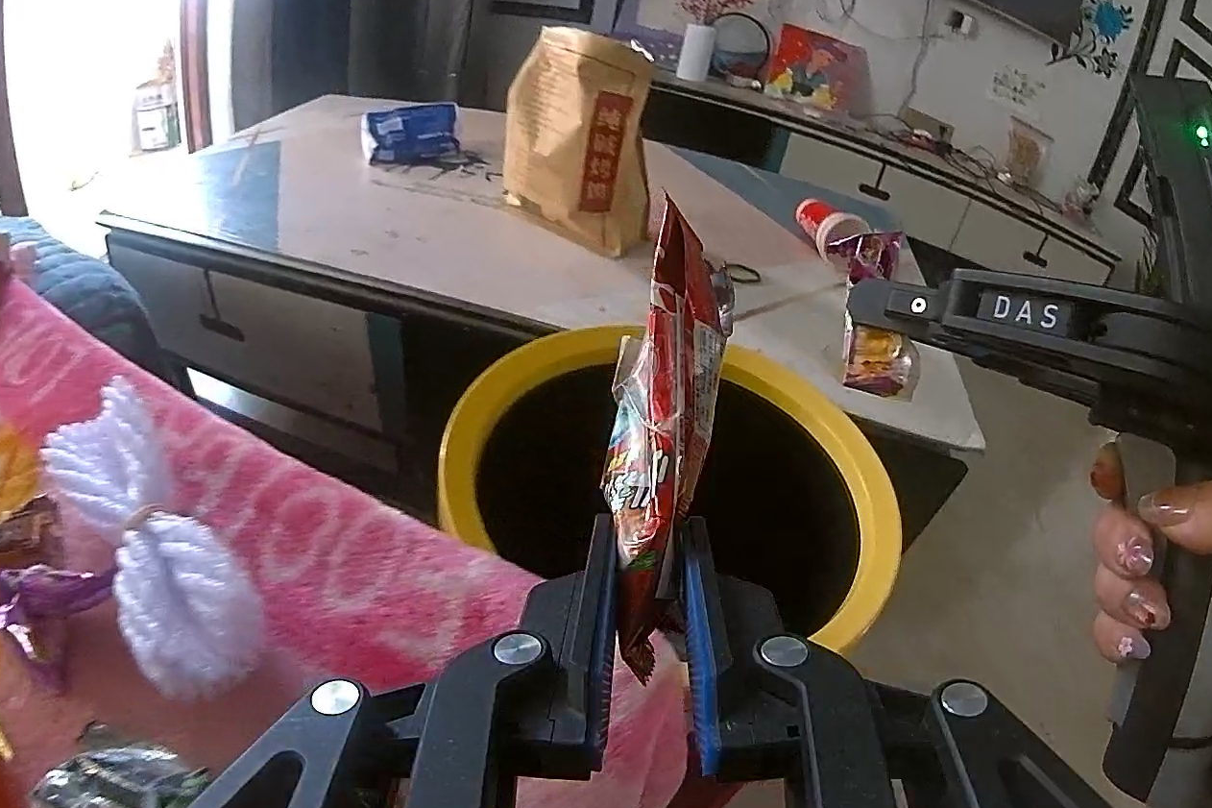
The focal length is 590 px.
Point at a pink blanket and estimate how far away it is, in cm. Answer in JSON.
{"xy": [374, 599], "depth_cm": 18.3}
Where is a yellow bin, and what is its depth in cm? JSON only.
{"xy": [795, 495], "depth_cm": 41.5}
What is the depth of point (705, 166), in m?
1.030
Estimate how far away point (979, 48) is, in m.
1.605
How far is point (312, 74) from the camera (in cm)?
144.7
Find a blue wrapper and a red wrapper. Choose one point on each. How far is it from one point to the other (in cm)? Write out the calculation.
Blue wrapper: pixel (400, 134), depth ≈ 81.4 cm
Red wrapper: pixel (666, 373), depth ≈ 11.7 cm
Difference in the image plane ≈ 56.6 cm
Depth difference = 81.4 - 11.7 = 69.7 cm
Distance = sqrt(difference in the image plane^2 + depth difference^2) = sqrt(56.6^2 + 69.7^2) = 89.8 cm
